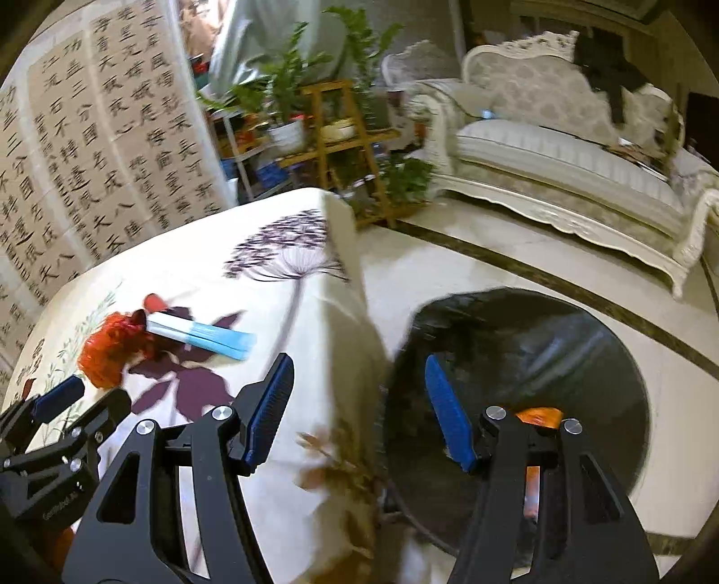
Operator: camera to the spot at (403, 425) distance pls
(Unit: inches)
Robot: 8.9 in
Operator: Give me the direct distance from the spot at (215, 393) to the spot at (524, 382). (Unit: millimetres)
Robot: 282 mm
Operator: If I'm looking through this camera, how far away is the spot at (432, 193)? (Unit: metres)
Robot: 1.425 m
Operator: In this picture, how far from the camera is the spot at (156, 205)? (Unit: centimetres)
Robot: 77.3 cm
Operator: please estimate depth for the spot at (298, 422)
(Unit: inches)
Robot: 5.3 in
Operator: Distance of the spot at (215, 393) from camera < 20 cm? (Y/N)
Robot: Y
